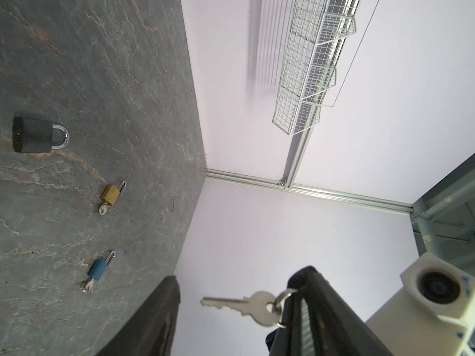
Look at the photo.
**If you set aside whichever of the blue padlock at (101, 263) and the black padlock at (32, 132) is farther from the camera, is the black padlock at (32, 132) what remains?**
Yes.

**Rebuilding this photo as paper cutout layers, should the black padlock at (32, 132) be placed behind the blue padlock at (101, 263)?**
No.

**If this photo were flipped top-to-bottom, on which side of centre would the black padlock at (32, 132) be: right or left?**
Left.

